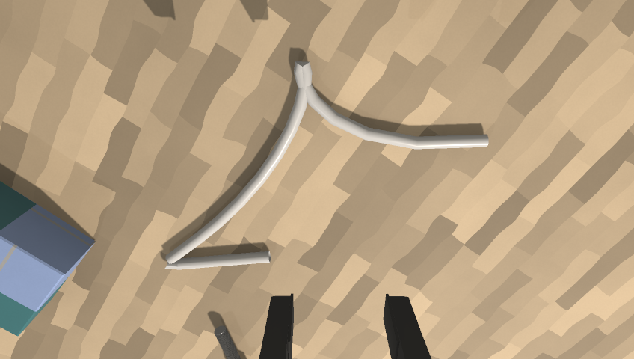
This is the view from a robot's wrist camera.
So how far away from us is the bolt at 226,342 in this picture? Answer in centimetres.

26.2 cm

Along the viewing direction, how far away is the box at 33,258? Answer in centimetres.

20.7 cm

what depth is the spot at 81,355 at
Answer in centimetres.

27.9 cm

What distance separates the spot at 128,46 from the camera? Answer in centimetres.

19.7 cm

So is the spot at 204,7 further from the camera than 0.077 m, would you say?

yes

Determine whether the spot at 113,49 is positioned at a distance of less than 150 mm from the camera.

no

